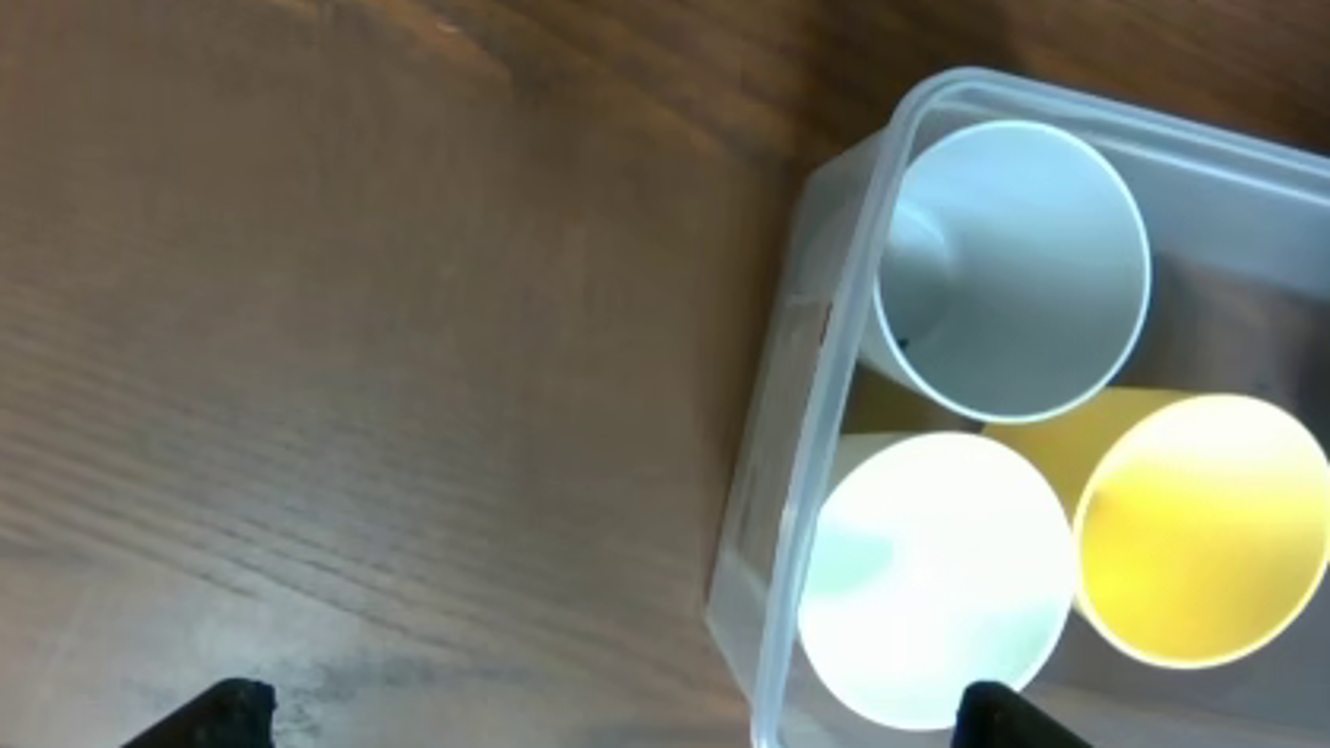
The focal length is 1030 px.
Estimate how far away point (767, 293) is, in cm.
34.7
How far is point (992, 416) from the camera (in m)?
0.27
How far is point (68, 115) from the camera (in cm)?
30.8
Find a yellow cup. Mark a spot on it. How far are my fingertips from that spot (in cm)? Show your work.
Where the fingertips would meet: at (593, 736), depth ≈ 9.5 cm
Yellow cup: at (1192, 477), depth ≈ 28.6 cm
Ahead = object depth - fingertip depth = 28.6 - 9.5 = 19.1 cm
Right of the fingertips ≈ 16.5 cm
Down from the fingertips ≈ -0.4 cm
Straight-line distance = √(ahead² + right² + down²) = √(19.1² + 16.5² + (-0.4)²) = 25.2 cm
